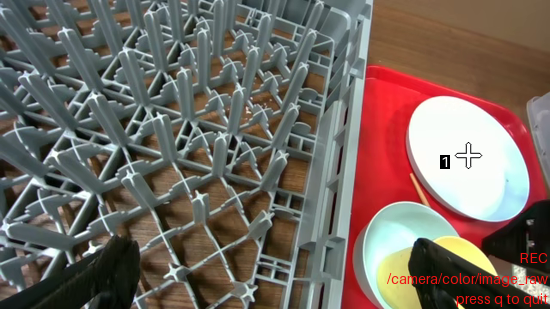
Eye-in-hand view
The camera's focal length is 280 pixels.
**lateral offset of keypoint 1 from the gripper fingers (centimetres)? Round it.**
28 cm to the right.

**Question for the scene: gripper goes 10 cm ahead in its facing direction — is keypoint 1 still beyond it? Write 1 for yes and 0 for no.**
1

